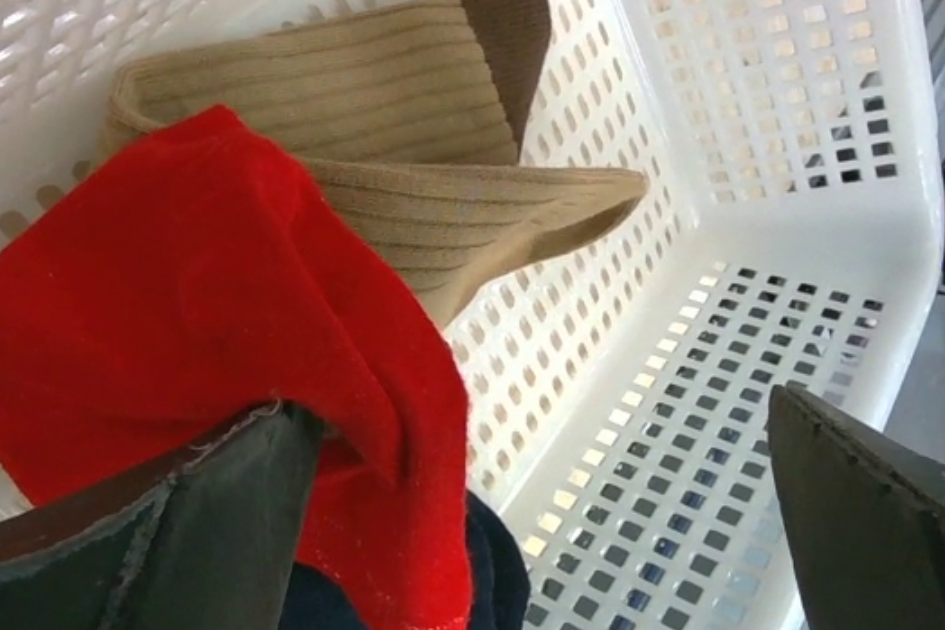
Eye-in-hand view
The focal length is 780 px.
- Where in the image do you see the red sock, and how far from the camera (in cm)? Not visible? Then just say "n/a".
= <199, 305>, 14.0 cm
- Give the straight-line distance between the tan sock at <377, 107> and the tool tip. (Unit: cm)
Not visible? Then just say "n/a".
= 10.9
